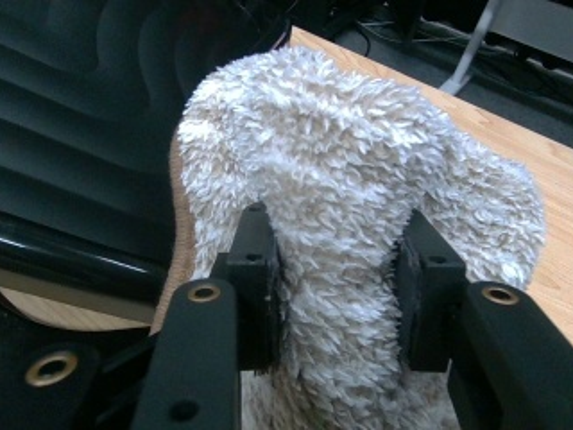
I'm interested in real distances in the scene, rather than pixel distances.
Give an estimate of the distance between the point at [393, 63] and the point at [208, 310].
Around 180.4 cm.
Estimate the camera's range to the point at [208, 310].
Around 6.4 cm.
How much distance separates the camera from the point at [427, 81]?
Around 161.0 cm.
